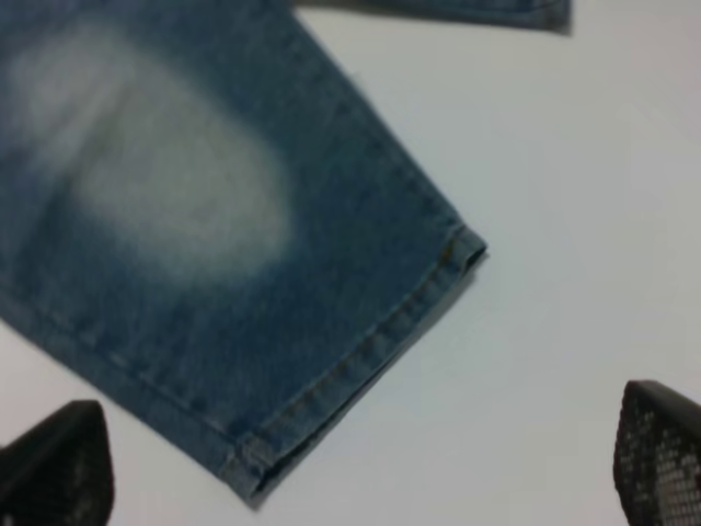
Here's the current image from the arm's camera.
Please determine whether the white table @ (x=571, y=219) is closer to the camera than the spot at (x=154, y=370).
No.

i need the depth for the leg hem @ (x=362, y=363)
Approx. 13.5 inches.

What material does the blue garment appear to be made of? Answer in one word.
Denim

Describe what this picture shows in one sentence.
A blue denim garment with faded patches lies on a plain white surface, with dark gripper fingers showing at the lower left and right edges.

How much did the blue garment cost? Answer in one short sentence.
I can't tell the garment's price from the photo.

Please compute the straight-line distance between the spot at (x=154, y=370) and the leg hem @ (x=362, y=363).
Approx. 4.0 inches.

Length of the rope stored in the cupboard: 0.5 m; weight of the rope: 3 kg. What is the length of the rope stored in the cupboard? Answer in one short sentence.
The rope is 0.5 m long.

